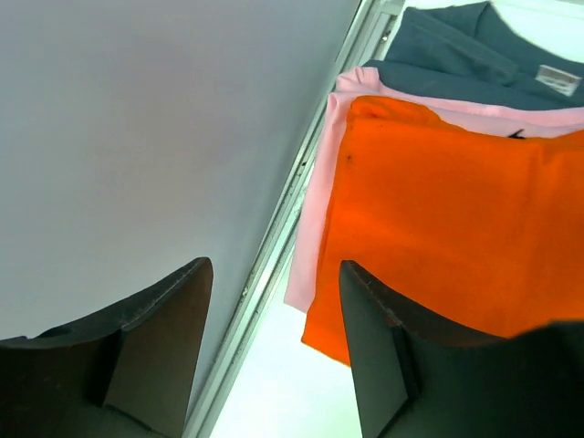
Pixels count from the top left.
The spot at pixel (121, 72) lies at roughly 20 centimeters from the camera.
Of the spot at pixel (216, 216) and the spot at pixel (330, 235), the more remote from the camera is the spot at pixel (216, 216).
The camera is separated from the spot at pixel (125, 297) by 28 centimeters.
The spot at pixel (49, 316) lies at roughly 23 centimeters from the camera.
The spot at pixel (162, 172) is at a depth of 26 centimeters.
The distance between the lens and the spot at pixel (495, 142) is 22 centimeters.
